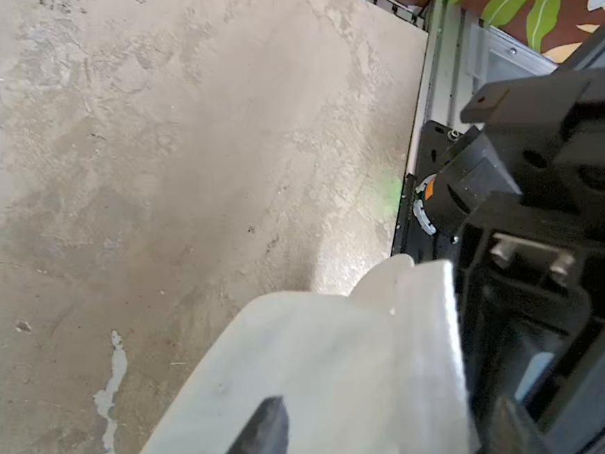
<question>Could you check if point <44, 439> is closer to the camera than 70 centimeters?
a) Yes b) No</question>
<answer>a</answer>
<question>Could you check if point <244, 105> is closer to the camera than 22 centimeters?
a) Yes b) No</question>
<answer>b</answer>
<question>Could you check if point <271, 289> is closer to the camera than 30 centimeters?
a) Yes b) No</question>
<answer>b</answer>
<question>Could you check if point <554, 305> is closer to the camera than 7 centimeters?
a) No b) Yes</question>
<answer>a</answer>
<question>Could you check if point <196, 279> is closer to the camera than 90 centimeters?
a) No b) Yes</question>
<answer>b</answer>
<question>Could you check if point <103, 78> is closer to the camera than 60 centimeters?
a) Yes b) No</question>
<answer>a</answer>
